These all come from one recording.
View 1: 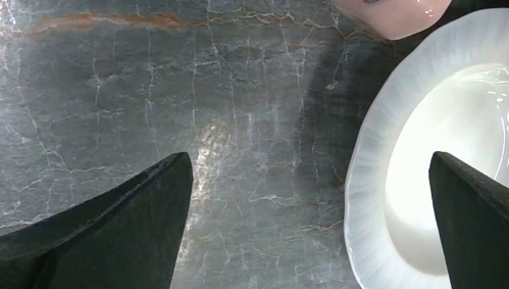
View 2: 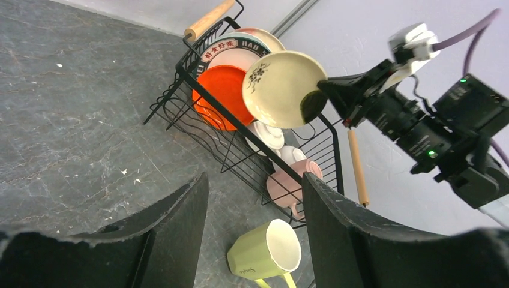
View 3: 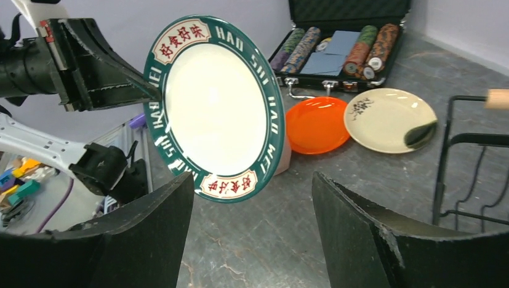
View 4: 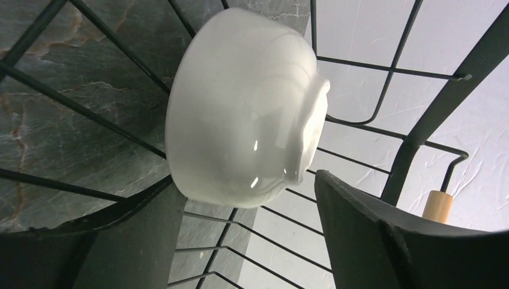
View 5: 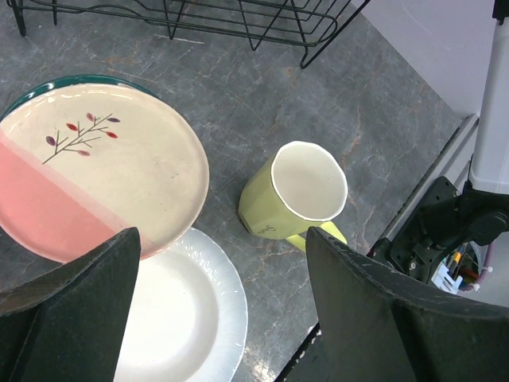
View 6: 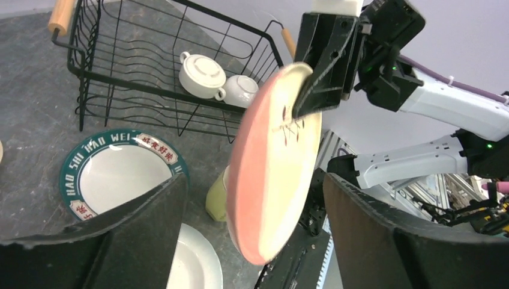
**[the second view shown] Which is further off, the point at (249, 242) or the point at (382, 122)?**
The point at (249, 242)

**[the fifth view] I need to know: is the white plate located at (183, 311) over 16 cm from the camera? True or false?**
True

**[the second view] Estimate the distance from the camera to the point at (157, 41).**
62.2 cm

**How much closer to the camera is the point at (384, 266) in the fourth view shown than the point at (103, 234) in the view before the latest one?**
22.6 cm

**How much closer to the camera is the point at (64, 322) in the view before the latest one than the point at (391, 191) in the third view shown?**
33.8 cm

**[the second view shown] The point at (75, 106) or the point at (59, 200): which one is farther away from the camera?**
The point at (75, 106)

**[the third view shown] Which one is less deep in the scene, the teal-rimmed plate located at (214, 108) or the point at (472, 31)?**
The teal-rimmed plate located at (214, 108)

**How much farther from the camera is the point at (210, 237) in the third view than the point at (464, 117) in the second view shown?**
16.0 cm

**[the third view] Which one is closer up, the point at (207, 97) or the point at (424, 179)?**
The point at (207, 97)

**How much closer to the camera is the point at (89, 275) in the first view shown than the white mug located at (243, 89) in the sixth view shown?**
56.1 cm

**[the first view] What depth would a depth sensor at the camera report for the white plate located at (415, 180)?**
24.9 cm

